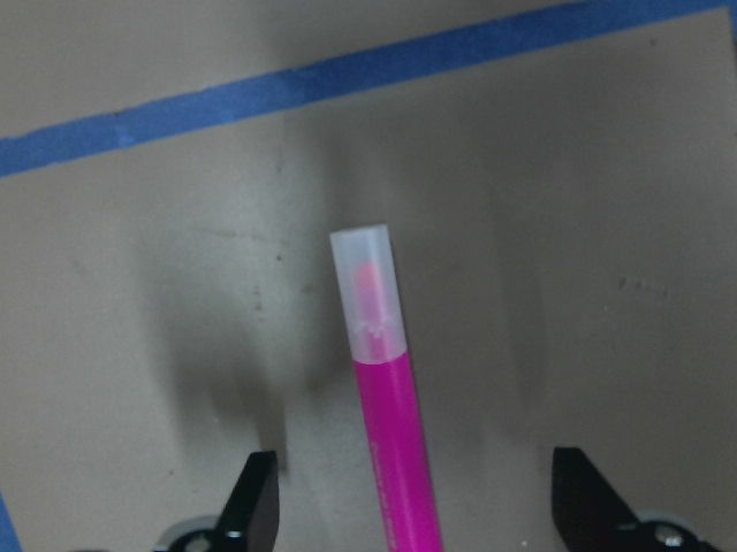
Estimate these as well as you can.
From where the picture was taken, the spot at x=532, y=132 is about fifteen centimetres away.
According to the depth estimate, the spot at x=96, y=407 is sixteen centimetres from the camera.
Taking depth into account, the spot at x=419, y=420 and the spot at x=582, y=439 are five centimetres apart.
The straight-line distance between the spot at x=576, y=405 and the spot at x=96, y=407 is fourteen centimetres.
